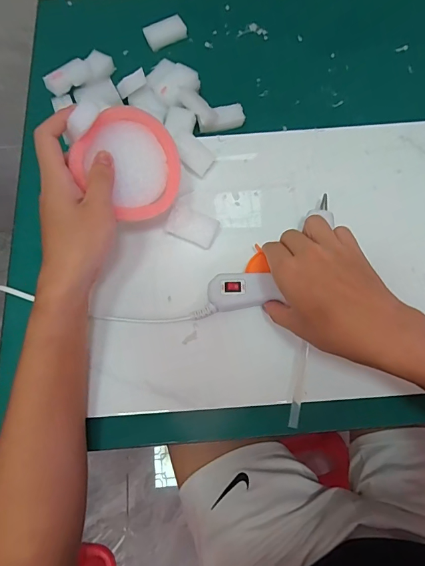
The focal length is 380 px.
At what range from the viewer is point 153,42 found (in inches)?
19.86

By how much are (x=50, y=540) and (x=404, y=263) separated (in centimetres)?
38.9

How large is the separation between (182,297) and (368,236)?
204 mm

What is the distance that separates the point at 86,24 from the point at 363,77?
0.377m

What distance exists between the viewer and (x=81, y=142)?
0.323 m

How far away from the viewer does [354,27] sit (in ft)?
1.681

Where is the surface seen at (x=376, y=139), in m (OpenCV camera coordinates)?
(0.189, -0.165, 0.435)

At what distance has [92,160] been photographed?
1.077 ft

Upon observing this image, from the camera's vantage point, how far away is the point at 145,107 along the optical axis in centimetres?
44.7

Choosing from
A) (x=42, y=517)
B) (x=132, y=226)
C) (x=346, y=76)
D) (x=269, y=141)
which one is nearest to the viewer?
(x=42, y=517)

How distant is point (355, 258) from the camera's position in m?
0.293

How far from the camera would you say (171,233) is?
385 millimetres

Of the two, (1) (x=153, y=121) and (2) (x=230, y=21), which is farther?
(2) (x=230, y=21)

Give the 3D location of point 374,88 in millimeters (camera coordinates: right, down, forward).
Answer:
(205, -247, 480)

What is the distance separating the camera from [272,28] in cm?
51.3

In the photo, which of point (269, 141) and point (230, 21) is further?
point (230, 21)

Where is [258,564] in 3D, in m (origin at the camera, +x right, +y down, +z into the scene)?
(0.054, 0.330, 0.444)

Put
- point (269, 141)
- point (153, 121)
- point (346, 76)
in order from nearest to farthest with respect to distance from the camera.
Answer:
point (153, 121) → point (269, 141) → point (346, 76)

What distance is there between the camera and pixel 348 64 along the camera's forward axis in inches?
19.30

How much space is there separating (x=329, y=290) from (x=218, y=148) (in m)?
0.241

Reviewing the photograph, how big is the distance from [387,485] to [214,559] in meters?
0.236

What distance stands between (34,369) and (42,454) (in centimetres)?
6.4

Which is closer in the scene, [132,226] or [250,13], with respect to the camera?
[132,226]
